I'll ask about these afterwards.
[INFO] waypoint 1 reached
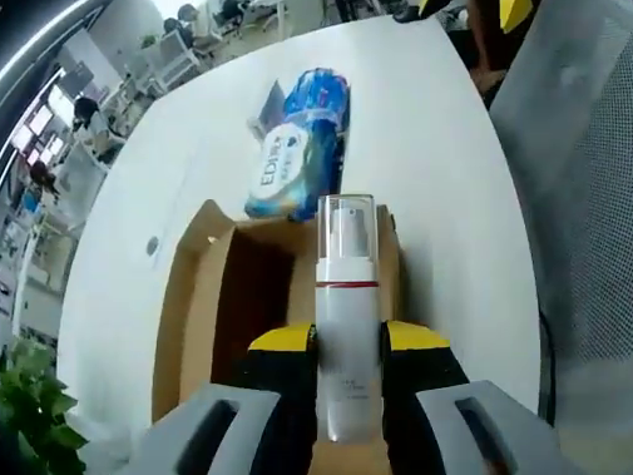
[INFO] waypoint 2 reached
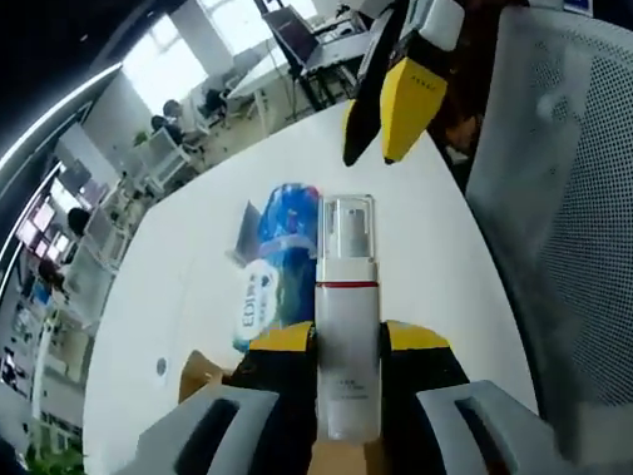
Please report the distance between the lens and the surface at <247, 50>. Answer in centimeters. 362.2 centimetres
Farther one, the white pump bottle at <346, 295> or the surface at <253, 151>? The surface at <253, 151>
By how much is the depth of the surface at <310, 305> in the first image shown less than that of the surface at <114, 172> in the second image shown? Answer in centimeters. 432.2 centimetres
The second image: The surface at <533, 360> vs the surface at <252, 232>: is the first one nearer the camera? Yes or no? Yes
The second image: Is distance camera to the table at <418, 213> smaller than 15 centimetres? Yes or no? No
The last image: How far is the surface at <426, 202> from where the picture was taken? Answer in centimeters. 35.9 centimetres
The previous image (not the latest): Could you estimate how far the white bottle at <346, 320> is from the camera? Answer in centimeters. 10.5 centimetres
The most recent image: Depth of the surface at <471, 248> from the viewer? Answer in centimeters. 28.4 centimetres
